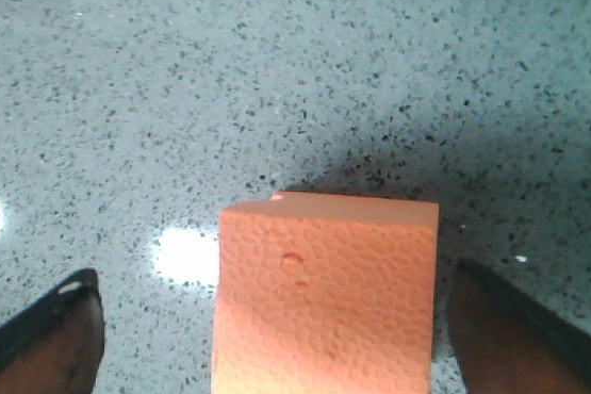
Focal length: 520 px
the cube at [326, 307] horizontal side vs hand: right
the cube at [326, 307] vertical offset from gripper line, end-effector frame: 1.5 centimeters down
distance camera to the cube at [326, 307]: 14.1 centimeters
